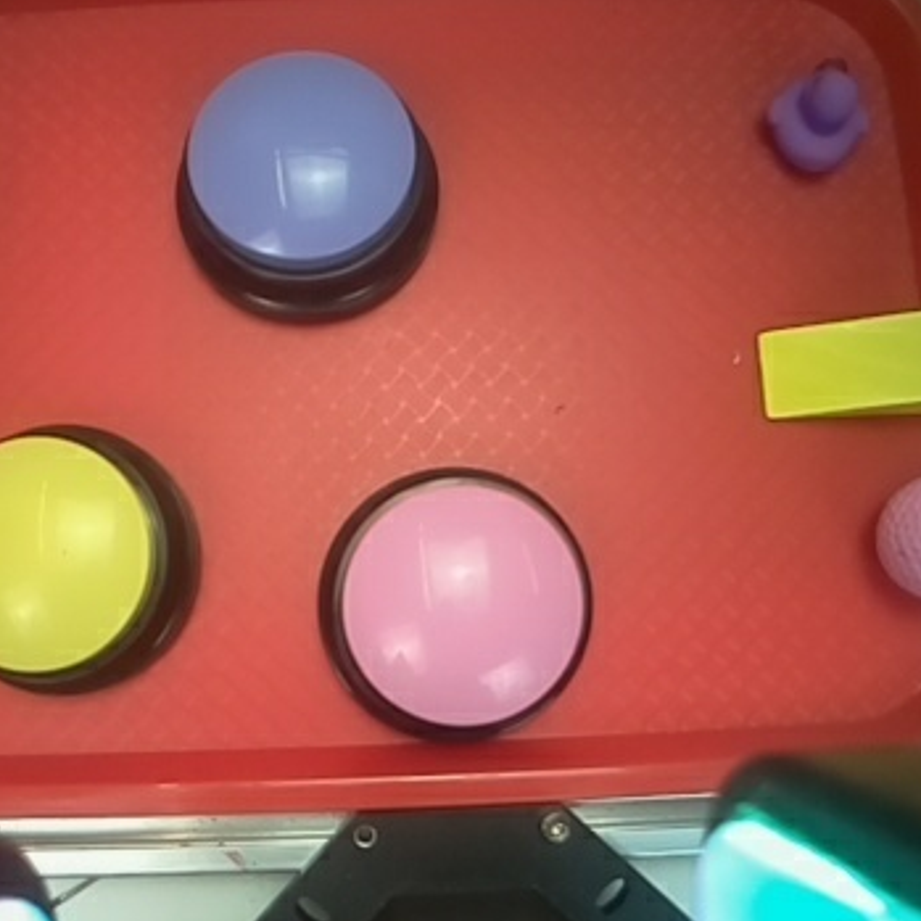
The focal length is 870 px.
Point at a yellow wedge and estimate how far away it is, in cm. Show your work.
Location: (869, 362)
Endpoints: (862, 320), (874, 414)
Size in the image = sqrt((874 - 862)^2 + (414 - 320)^2) = 95 px
Real size ≈ 3.2 cm
Depth = focal length * real size / size in the image = 870 * 3.2 / 95 = 29.3 cm
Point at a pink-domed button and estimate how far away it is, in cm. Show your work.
Location: (457, 600)
Endpoints: (320, 606), (589, 606)
Size in the image = 589 - 320 = 269 px
Real size ≈ 8.3 cm
Depth = focal length * real size / size in the image = 870 * 8.3 / 269 = 26.8 cm
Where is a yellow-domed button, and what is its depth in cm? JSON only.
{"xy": [46, 560], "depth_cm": 25.6}
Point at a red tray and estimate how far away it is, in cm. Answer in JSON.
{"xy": [650, 252], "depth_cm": 30.4}
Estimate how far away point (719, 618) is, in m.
0.296
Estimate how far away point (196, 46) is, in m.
0.304
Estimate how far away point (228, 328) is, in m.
0.298
